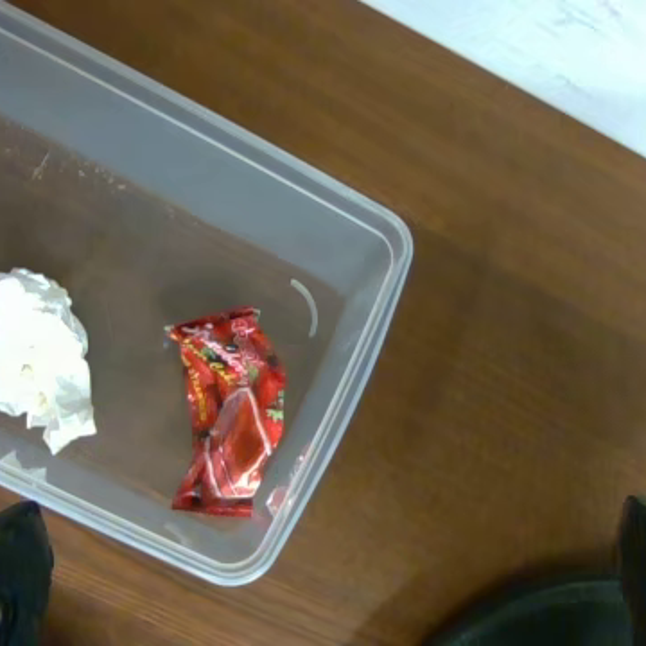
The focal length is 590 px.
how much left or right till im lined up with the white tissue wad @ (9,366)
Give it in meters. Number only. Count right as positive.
-0.168
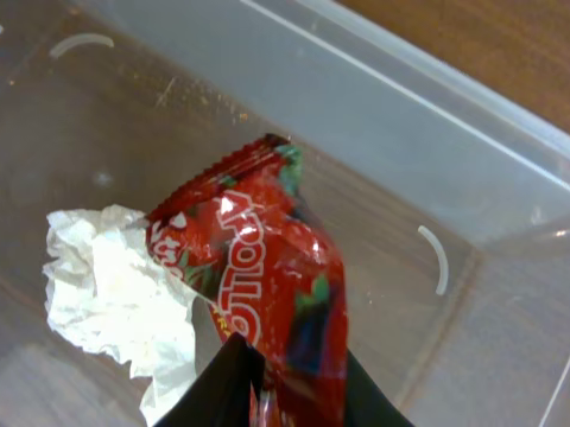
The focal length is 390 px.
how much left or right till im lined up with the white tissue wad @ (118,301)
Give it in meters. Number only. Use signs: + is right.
-0.072
